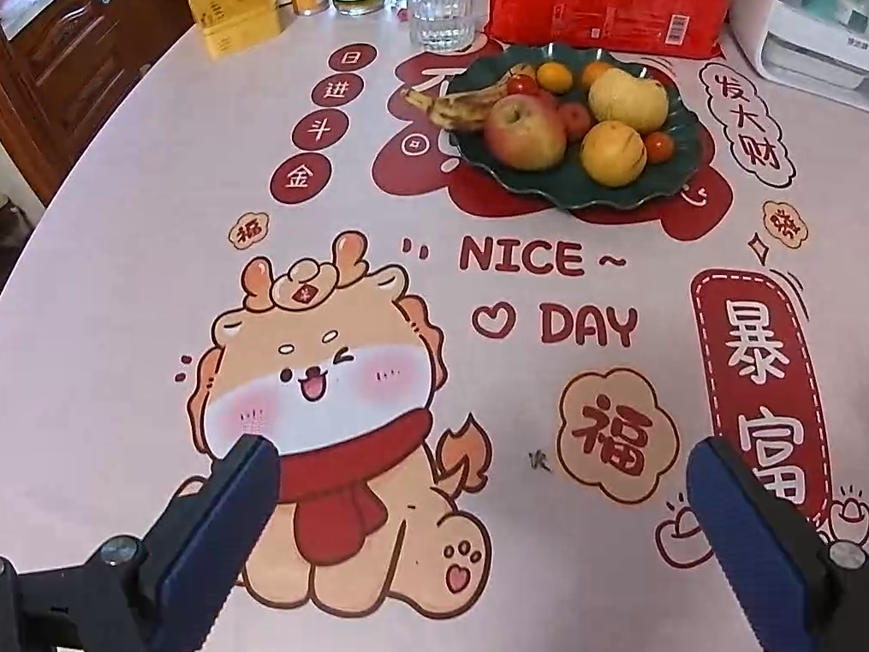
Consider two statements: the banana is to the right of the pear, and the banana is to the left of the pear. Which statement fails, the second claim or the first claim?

the first claim

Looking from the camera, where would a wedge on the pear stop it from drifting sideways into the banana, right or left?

left

